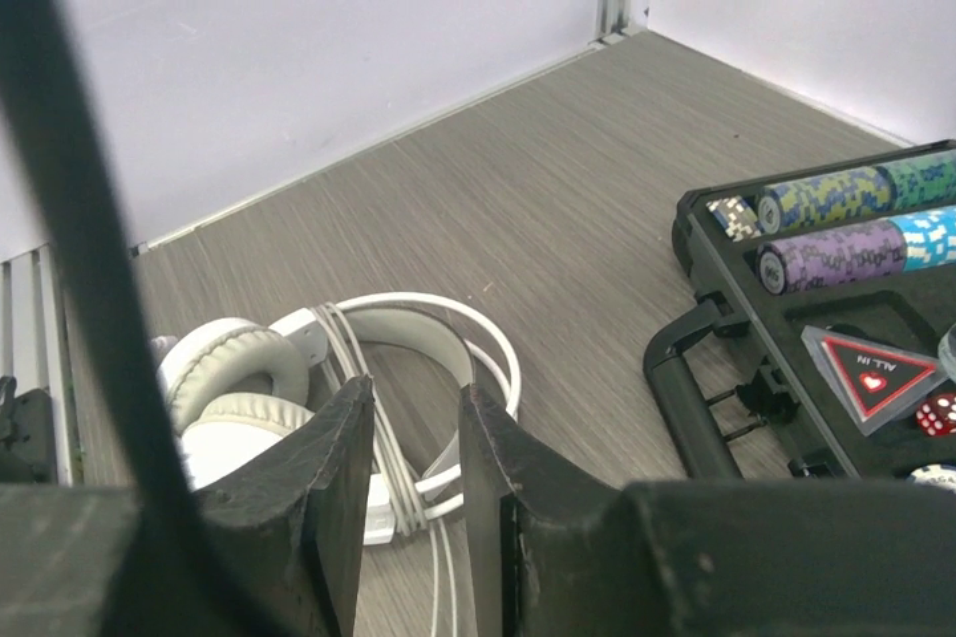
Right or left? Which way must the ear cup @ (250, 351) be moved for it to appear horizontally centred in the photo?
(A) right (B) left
(A)

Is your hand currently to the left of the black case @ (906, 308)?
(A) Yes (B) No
(A)

